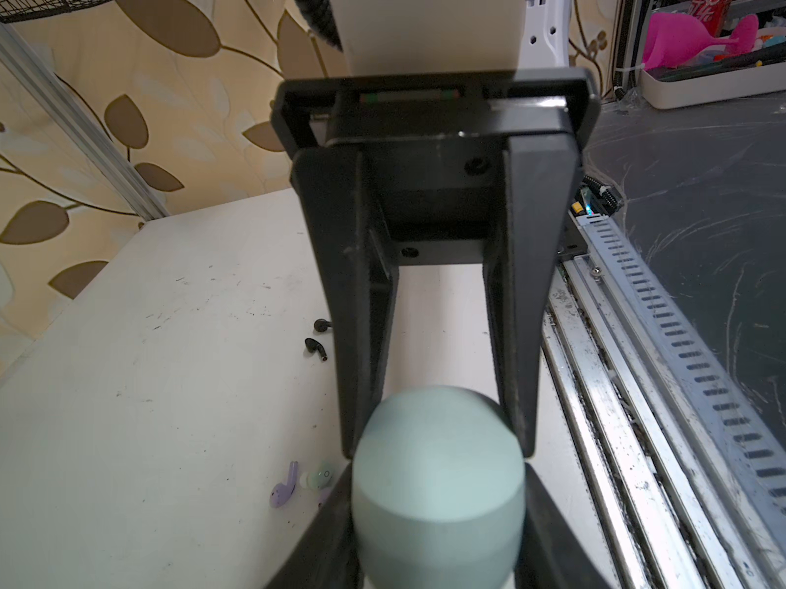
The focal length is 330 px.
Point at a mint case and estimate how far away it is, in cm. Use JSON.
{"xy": [438, 474], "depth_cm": 6.8}
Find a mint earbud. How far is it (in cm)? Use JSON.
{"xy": [321, 479], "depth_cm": 27.2}
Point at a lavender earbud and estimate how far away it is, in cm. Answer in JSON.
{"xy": [285, 487], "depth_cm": 27.1}
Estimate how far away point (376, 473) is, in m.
0.071
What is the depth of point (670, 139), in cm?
50.5
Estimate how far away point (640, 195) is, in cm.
43.2
